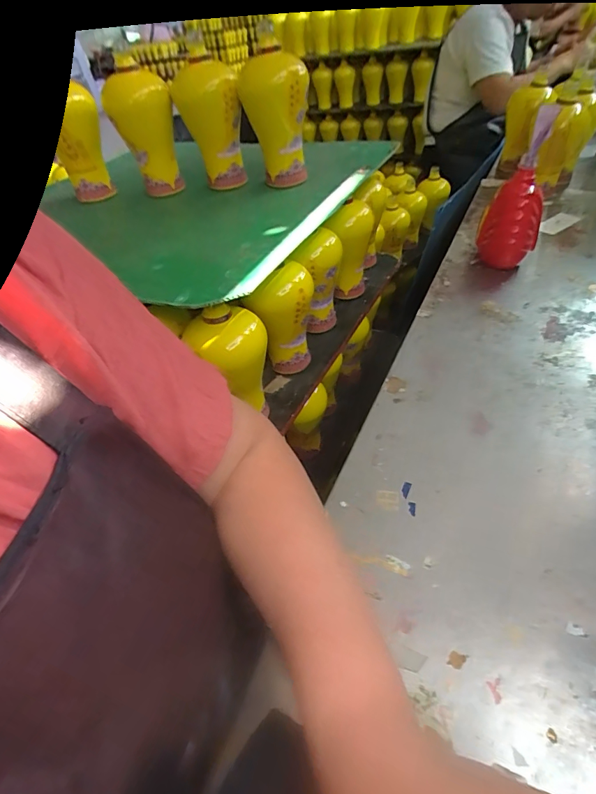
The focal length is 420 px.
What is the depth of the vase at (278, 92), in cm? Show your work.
Opposite edges: (270, 16), (270, 187)
True size ~ 23.6 cm
Size in pixels = 187 - 16 = 171 px
Depth = focal length * true size / size in pixels = 420 * 23.6 / 171 = 58.0 cm
